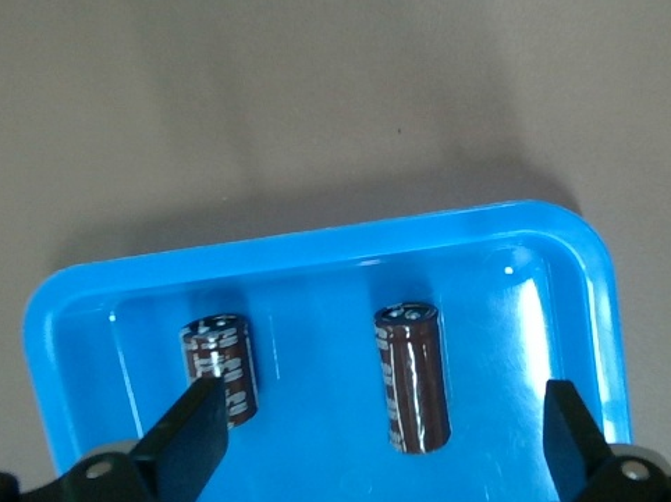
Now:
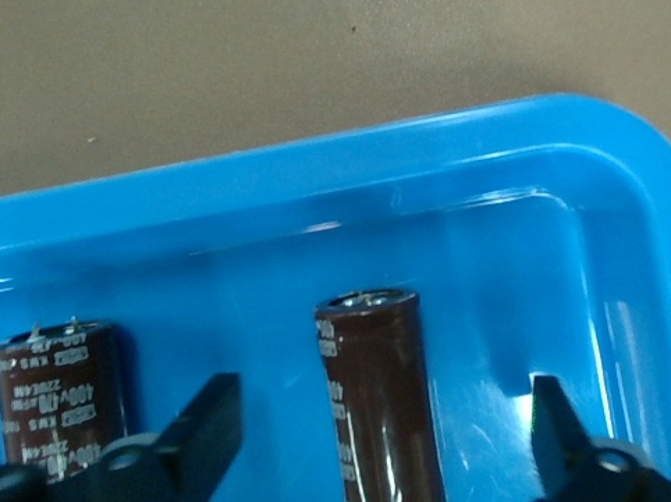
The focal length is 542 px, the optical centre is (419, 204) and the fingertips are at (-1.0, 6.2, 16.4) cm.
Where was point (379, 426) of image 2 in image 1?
[412, 390]
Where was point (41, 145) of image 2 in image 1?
[192, 200]
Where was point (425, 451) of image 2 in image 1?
[439, 404]
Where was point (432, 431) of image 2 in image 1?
[444, 392]
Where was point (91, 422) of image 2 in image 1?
[240, 378]
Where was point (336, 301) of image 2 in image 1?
[386, 311]
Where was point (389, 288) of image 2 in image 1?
[419, 301]
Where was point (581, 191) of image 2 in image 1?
[544, 250]
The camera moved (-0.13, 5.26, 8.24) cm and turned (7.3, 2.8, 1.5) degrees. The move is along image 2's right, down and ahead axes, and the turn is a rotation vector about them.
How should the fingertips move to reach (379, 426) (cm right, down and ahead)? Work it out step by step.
Match in image 1: (412, 390)
Lens distortion: small
With the camera's turn undone = (412, 390) rotated by (-7.3, -2.8, -1.5) degrees = (390, 472)
Shift in y = 472 - 426 = 46 px
Pixels from centre = 472 - 204 = 268 px
Depth = (focal length · move down - pixels from centre · move ahead) / shift = (542 · 5.26 - 268 · 8.24) / 46 = (2850.92 - 2208.32) / 46 = 642.6 / 46 = 14.0 cm
Right of the camera = (x - centre x) · depth / focal length = (379 - 419) · 14.0 / 542 = -1.0 cm
Down from the camera = (y - centre y) · depth / focal length = (426 - 204) · 14.0 / 542 = 5.7 cm
Offset = (right, down, depth) - fingertips = (-1.0, 5.7, 14.0) - (-1.0, 6.2, 16.4) = (0.0, -0.5, -2.4) cm
Is that point where the fingertips would close? yes
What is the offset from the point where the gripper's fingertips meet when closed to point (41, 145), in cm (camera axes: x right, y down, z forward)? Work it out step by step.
Match in image 1: (192, 200)
Lens distortion: small
With the camera's turn undone = (192, 200) rotated by (-7.3, -2.8, -1.5) degrees = (159, 277)
Shift in y = 277 - 145 = 132 px
Pixels from centre = 277 - 204 = 73 px
Depth = (focal length · move down - pixels from centre · move ahead) / shift = (542 · 5.26 - 73 · 8.24) / 132 = (2850.92 - 601.52) / 132 = 2249.4 / 132 = 17.0 cm
Right of the camera ≈ -12.0 cm
Down from the camera ≈ -1.9 cm
Offset = (right, down, depth) - fingertips = (-12.0, -1.9, 17.0) - (-1.0, 6.2, 16.4) = (-11.0, -8.1, 0.6) cm
Is that point where the fingertips would close? no
